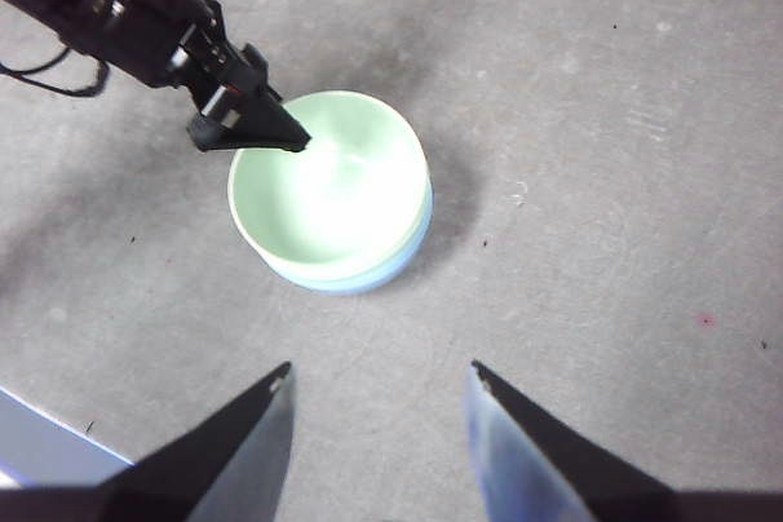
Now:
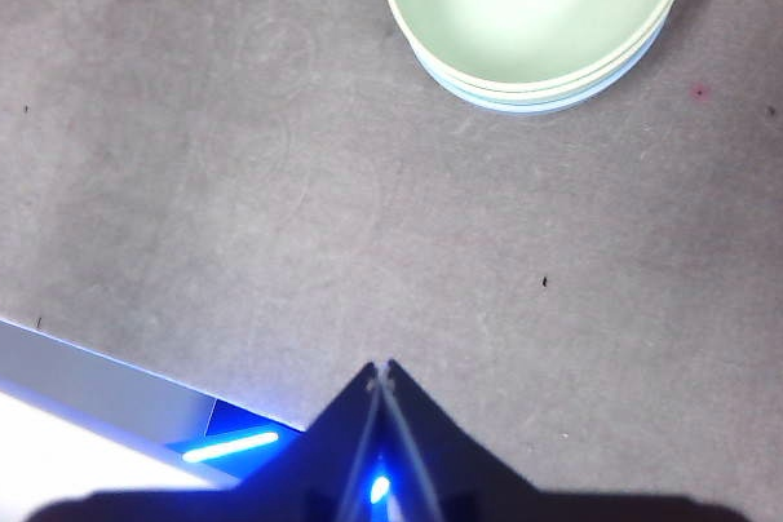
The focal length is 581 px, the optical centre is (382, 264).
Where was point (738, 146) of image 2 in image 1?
[737, 368]
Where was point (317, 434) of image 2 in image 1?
on the gripper
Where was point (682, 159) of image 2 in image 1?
[692, 371]
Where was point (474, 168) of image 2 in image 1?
[516, 350]
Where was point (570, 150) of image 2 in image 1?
[598, 348]
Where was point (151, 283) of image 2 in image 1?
[208, 406]
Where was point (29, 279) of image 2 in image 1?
[91, 385]
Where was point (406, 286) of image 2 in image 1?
[446, 444]
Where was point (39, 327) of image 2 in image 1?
[88, 432]
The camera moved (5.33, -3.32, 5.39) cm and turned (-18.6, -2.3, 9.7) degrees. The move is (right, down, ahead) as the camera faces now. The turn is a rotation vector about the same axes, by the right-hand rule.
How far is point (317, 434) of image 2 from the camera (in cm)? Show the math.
Match in image 1: it moves with the camera, so can't triangulate
Depth: about 9.5 cm
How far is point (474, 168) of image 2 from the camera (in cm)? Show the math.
Match in image 1: (516, 350)
Lens distortion: small
Corrected for the turn = (516, 350) rotated by (18.6, 2.3, -9.7) degrees = (539, 134)
Parallax in x = 539 - 474 = 65 px
Pixels from centre = 539 - 382 = 157 px
Depth = (focal length * move right - pixels from centre * move ahead) / parallax = (581 * 5.33 - 157 * 5.39) / 65 = (3096.73 - 846.23) / 65 = 2250.5 / 65 = 34.6 cm
